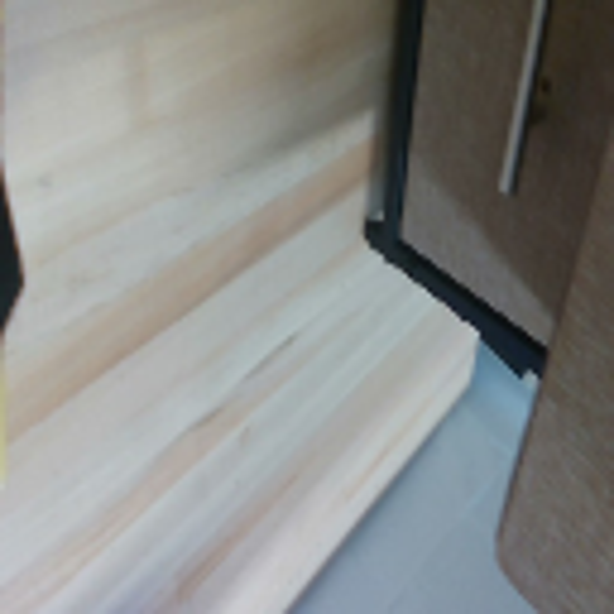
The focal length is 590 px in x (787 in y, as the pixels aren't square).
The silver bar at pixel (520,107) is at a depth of 0.42 m.
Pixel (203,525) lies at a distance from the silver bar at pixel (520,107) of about 0.35 m.
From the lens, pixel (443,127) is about 0.49 m away.
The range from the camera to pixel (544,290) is 0.46 m.
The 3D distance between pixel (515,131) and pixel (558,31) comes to 0.06 m.
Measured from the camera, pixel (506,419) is 0.90 m away.
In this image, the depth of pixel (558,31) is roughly 0.41 m.
